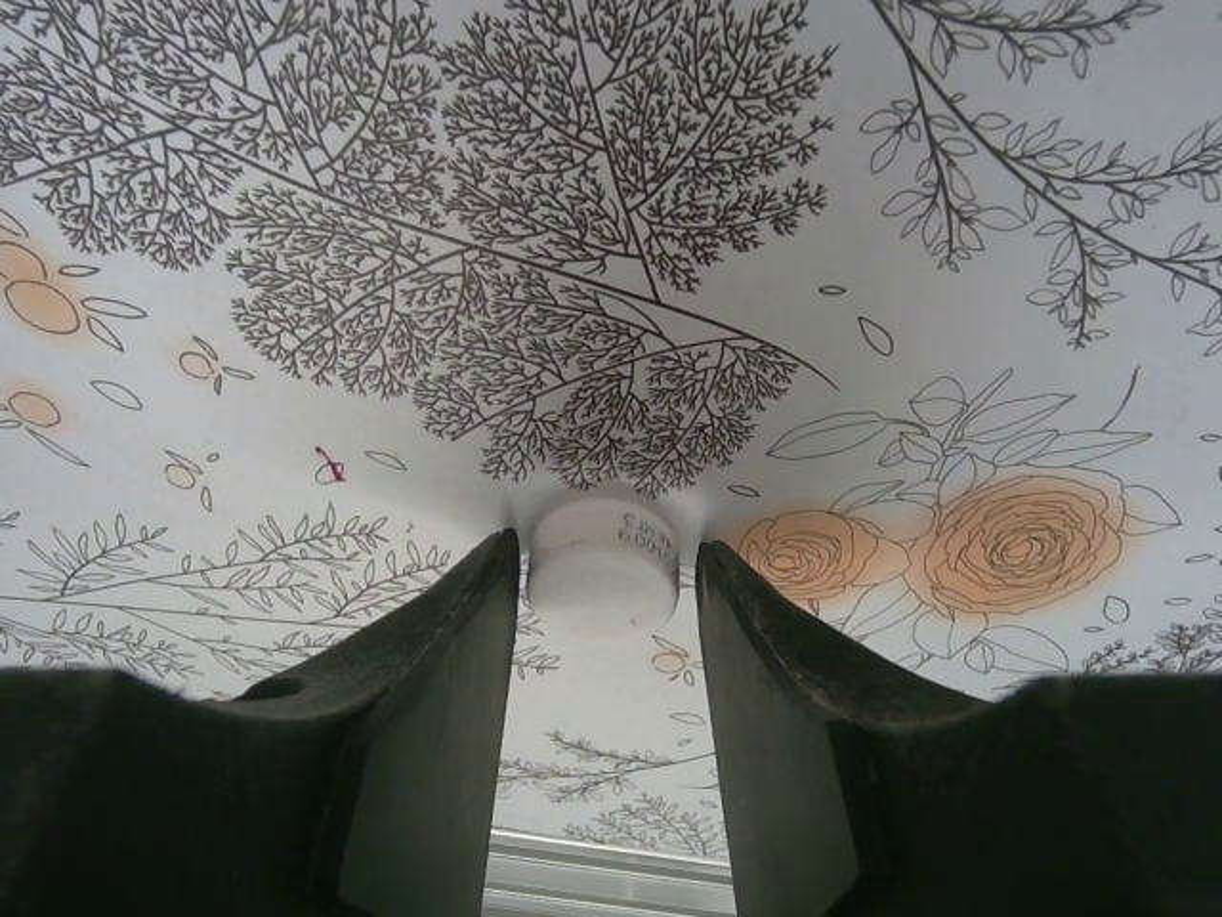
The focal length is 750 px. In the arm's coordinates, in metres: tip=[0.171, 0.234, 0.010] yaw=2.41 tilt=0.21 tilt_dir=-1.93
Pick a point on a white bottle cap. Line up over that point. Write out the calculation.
White bottle cap: at (604, 554)
Where the gripper would land: (605, 552)
Gap right in the picture ≈ 0.000 m
Gap up in the picture ≈ 0.007 m
Picture right, in the arm's axes = (cos(yaw), sin(yaw)) = (cos(2.41), sin(2.41)) = (-0.744, 0.668)
Picture up, in the arm's axes = (-sin(yaw), cos(yaw)) = (-0.668, -0.744)
Move = gap right × picture right + gap up × picture up = 0.000 × (-0.744, 0.668) + 0.007 × (-0.668, -0.744) = (-0.005, -0.005) m
Target = tip + move = (0.171, 0.234) + (-0.005, -0.005) = (0.166, 0.229) m
Distance to move = √((-0.005)² + (-0.005)²) = 0.007 m
Lined up already (within 0.02 m)? 0.007 < 0.02, so yes
